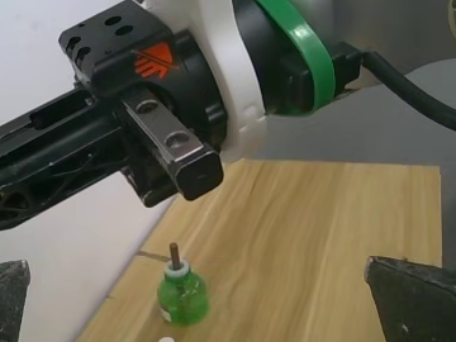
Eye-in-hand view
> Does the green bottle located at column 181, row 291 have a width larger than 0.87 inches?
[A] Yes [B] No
A
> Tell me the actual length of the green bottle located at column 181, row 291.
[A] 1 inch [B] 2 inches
B
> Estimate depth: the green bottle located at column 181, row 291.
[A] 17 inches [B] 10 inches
A
